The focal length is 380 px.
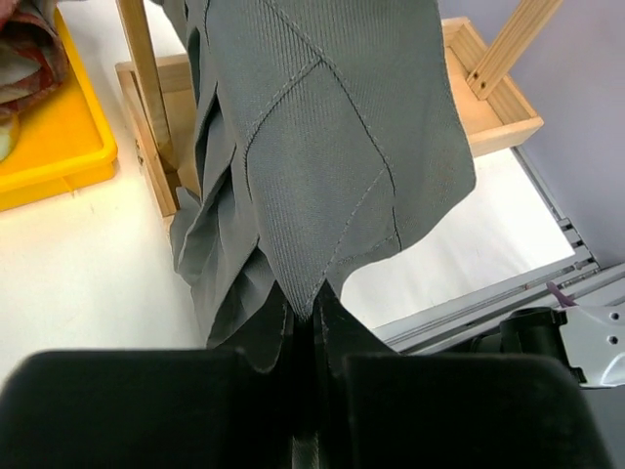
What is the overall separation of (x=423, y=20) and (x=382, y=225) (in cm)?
6.9

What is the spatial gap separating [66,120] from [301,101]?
48.0cm

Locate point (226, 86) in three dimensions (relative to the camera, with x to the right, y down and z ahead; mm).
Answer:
(-26, -46, 114)

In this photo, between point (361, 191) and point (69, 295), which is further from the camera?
point (69, 295)

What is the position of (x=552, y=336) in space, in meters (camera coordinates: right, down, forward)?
(0.206, 0.085, 0.326)

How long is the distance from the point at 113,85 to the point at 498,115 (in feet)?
1.927

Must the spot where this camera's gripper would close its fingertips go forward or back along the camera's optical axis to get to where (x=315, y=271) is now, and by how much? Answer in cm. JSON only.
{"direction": "back", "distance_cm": 3.7}

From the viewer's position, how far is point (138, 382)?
0.108ft

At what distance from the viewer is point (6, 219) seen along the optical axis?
1.342 ft

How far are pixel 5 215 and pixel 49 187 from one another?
59 millimetres

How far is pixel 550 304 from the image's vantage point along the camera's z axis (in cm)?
50.8

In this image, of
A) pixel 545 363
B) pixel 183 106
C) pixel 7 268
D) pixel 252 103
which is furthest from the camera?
pixel 183 106

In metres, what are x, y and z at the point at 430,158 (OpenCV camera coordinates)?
(0.043, -0.029, 0.140)

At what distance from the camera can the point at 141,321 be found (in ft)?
1.305

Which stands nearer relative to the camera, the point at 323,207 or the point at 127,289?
the point at 323,207

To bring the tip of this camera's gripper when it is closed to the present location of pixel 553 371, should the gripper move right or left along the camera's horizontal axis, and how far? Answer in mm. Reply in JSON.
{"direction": "right", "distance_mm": 23}

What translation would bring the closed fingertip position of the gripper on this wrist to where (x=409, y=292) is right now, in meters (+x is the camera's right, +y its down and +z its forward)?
(0.122, 0.049, 0.327)

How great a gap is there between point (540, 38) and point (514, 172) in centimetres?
21.5

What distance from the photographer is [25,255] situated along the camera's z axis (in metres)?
0.399

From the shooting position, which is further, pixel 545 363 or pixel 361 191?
pixel 361 191

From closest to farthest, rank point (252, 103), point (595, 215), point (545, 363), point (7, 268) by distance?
point (545, 363)
point (252, 103)
point (7, 268)
point (595, 215)

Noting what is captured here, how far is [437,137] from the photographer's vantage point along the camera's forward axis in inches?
5.48

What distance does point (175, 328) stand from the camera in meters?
0.402

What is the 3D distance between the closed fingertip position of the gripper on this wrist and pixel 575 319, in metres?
0.279

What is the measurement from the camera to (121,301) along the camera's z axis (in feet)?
1.317

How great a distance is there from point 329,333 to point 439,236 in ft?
1.506

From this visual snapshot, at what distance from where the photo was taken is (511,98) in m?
0.600
